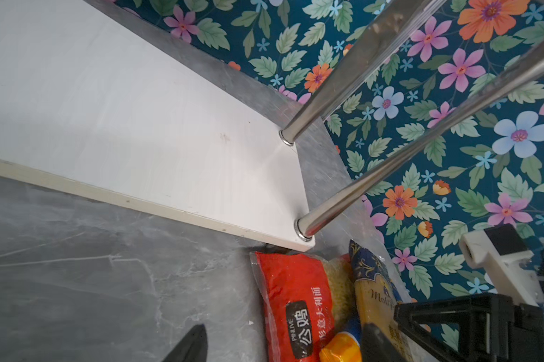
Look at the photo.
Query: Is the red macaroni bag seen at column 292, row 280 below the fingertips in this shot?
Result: No.
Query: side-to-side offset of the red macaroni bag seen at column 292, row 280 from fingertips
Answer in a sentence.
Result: Lining my fingers up with the red macaroni bag takes a sideways move of 0.009 metres to the right.
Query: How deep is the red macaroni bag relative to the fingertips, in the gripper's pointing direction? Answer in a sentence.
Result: Looking down the gripper's axis, the fingertips are behind the red macaroni bag by 0.141 metres.
